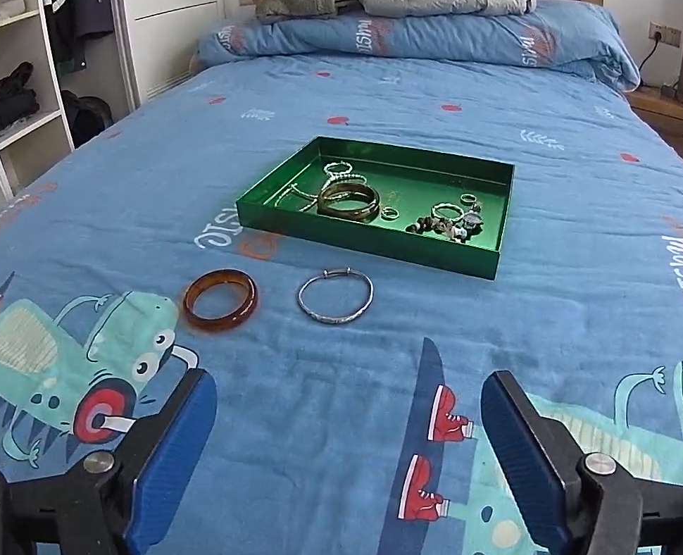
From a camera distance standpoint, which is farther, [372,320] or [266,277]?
[266,277]

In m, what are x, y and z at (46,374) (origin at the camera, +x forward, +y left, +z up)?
(0.355, 0.296, -0.100)

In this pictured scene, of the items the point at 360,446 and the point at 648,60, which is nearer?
the point at 360,446

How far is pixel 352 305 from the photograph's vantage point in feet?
1.308

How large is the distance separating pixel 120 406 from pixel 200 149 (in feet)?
1.750

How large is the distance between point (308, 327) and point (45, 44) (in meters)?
1.426

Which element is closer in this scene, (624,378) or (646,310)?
(624,378)

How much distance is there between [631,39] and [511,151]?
1488 millimetres

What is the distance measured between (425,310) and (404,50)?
3.843 feet

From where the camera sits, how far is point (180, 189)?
61.3 cm

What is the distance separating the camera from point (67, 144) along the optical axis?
1.278m

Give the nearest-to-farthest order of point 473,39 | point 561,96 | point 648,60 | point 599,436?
point 599,436, point 561,96, point 473,39, point 648,60

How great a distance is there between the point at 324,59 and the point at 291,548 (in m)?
1.397

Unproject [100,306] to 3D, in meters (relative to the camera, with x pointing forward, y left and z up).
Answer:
(0.422, 0.263, -0.034)

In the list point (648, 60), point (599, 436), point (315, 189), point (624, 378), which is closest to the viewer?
point (599, 436)

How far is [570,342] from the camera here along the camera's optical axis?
0.343m

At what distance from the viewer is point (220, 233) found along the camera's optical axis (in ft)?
1.653

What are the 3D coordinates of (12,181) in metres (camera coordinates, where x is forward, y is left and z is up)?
(1.437, 1.418, 0.393)

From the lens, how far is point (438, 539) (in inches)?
9.27

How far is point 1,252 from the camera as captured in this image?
0.539 meters

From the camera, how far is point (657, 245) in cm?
44.6

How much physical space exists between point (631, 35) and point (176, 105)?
6.128ft

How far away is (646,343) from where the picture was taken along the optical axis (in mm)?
329
